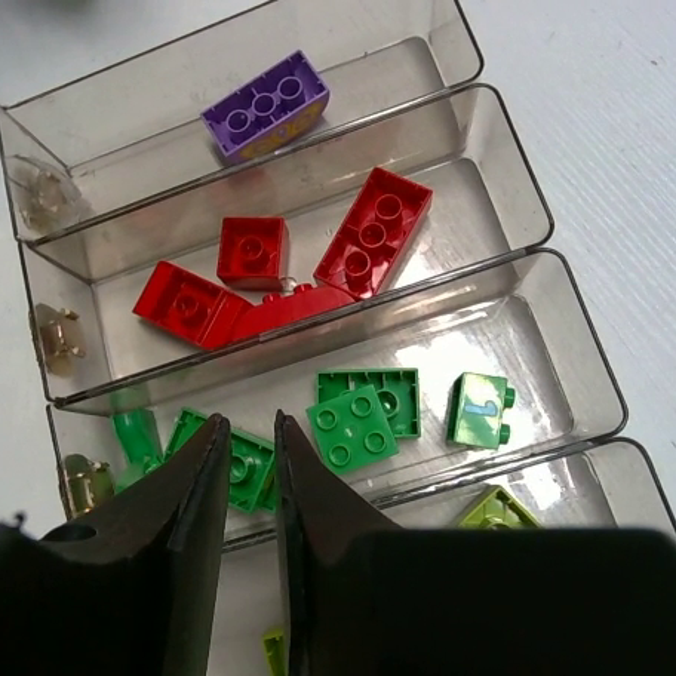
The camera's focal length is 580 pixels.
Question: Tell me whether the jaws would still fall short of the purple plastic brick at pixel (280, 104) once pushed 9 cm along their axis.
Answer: Yes.

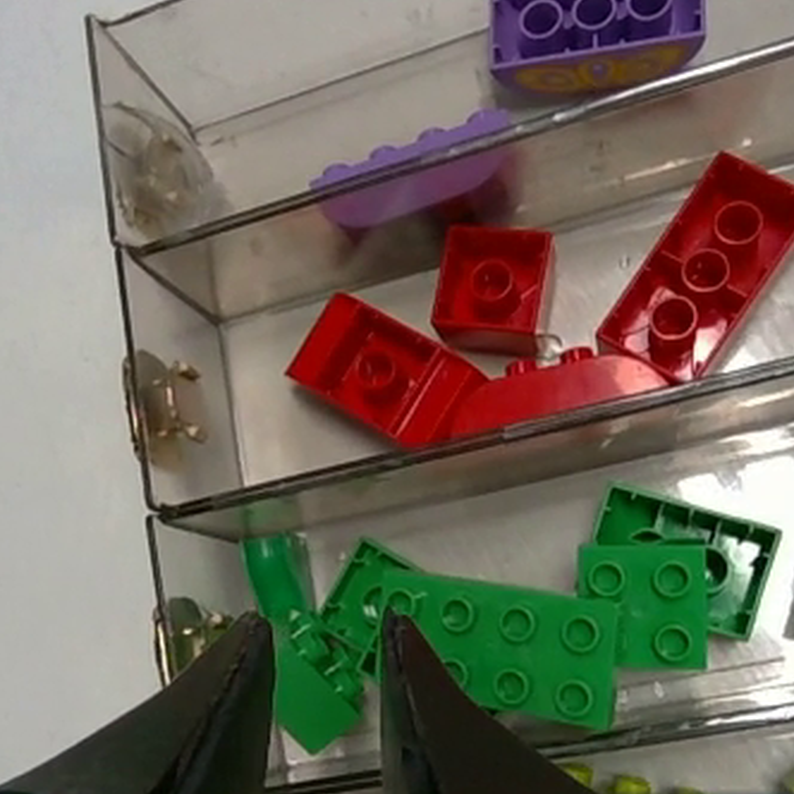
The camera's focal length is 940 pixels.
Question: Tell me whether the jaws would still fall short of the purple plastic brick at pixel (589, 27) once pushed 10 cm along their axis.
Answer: Yes.

